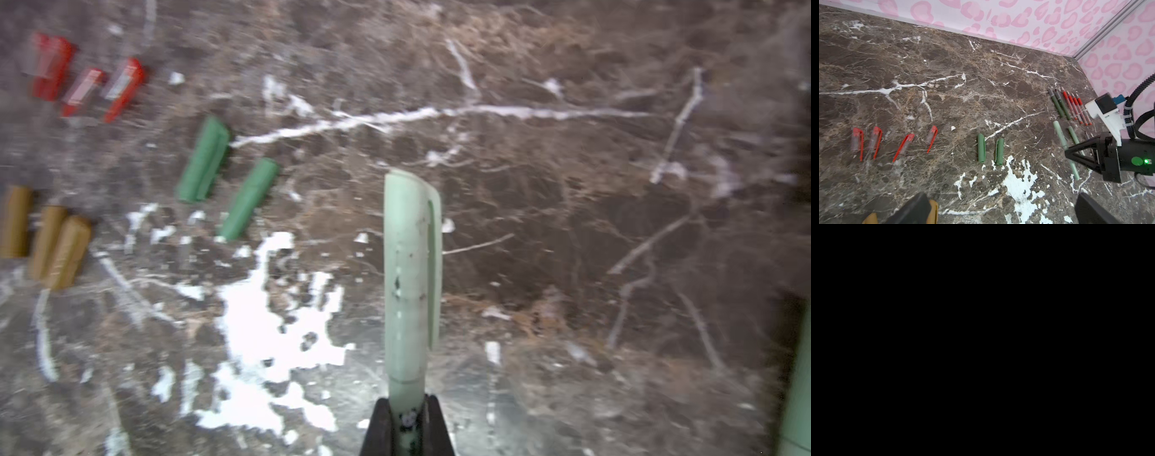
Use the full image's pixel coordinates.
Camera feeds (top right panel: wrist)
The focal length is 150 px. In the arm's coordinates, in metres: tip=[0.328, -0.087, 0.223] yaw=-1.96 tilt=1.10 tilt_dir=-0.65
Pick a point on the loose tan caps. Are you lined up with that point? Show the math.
Loose tan caps: at (931, 223)
Spot straight below the gripper: (938, 213)
Error right in the picture ≈ -0.010 m
Error up in the picture ≈ -0.014 m
Picture right, in the arm's axes = (cos(yaw), sin(yaw)) = (cos(-1.96), sin(-1.96)) = (-0.379, -0.925)
Picture up, in the arm's axes = (-sin(yaw), cos(yaw)) = (0.925, -0.379)
Move = error right × picture right + error up × picture up = -0.010 × (-0.379, -0.925) + (-0.014) × (0.925, -0.379) = (-0.009, 0.015) m
New position = tip + move = (0.328, -0.087) + (-0.009, 0.015) = (0.319, -0.072) m
Length of the move = √((-0.009)² + 0.015²) = 0.017 m
Lined up (within 0.02 m)? 0.017 < 0.02, so yes
